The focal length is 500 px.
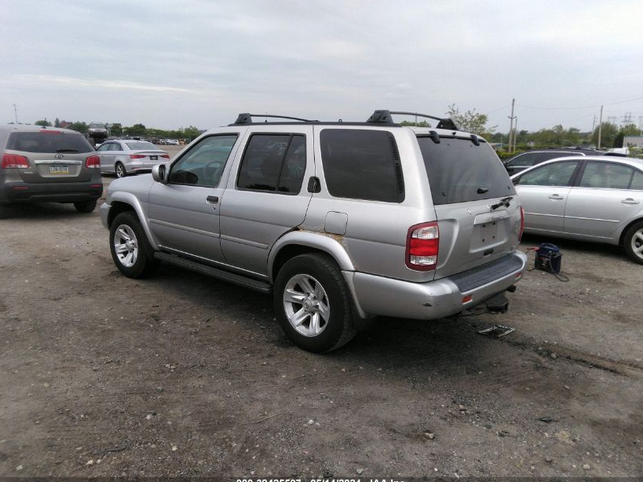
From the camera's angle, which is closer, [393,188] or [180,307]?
[393,188]

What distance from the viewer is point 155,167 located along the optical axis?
5.26 meters

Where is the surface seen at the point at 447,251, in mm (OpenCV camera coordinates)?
(872, 73, 3440)

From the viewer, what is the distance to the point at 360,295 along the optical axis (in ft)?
11.9

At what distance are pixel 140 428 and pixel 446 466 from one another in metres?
1.80

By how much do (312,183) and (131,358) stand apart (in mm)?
1982

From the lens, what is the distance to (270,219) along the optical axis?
421 cm

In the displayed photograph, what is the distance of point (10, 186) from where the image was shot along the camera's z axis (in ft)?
29.5

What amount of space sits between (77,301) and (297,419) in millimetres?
3201

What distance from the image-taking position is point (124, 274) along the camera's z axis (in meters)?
6.08

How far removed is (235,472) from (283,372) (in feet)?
3.77

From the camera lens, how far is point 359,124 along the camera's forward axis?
3.89 m

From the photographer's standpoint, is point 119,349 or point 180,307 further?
point 180,307

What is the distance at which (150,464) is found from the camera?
2.70 metres

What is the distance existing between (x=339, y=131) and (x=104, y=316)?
9.36 feet

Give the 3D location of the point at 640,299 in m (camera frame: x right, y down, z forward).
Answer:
(3.55, 0.65, 5.54)

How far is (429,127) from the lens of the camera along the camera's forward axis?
412 centimetres

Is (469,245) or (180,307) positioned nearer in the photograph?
(469,245)

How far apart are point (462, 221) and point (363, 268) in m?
0.78

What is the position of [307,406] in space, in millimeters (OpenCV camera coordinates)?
(-93, 1094, 3305)

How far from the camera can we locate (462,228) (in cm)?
353

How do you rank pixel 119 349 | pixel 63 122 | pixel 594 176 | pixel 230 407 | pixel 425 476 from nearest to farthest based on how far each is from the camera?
pixel 425 476
pixel 230 407
pixel 119 349
pixel 594 176
pixel 63 122

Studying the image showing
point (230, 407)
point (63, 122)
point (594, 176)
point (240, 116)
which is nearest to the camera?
point (230, 407)
